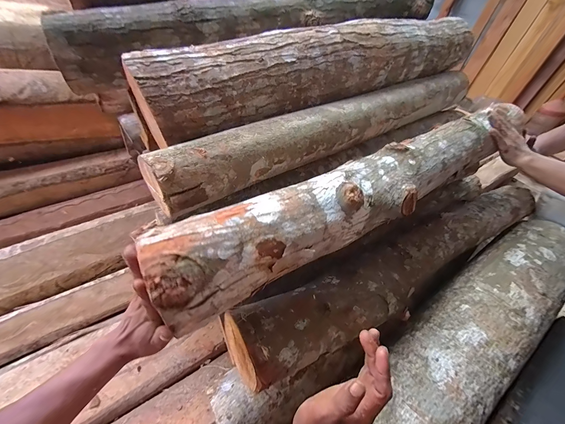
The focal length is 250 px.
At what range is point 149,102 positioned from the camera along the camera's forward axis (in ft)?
1.40

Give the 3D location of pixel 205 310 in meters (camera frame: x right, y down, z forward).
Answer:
(-0.101, 0.129, 0.324)

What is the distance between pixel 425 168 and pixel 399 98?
26.0 cm

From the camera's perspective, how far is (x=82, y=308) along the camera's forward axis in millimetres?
713

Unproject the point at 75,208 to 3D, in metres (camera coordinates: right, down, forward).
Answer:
(-0.763, -0.014, 0.914)

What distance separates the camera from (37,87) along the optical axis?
819mm

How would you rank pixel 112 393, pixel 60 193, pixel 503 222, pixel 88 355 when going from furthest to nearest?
pixel 60 193, pixel 503 222, pixel 112 393, pixel 88 355

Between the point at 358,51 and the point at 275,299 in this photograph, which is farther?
the point at 358,51

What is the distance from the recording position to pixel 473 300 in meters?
0.64

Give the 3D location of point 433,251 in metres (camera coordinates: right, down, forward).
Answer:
(0.412, 0.108, 0.677)

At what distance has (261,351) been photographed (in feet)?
1.36

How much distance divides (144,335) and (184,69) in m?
0.44

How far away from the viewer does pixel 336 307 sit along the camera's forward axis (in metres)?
0.50

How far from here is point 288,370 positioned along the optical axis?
0.44 meters

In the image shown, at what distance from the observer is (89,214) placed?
3.047 ft

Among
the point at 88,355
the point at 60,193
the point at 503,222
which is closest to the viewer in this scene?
the point at 88,355

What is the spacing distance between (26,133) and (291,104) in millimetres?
955

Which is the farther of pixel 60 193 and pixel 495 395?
pixel 60 193

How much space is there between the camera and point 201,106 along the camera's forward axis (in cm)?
46.8

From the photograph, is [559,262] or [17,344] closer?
[17,344]

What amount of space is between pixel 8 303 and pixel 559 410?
1.51m

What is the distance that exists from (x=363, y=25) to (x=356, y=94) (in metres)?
0.17

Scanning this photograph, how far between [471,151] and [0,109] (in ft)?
4.71
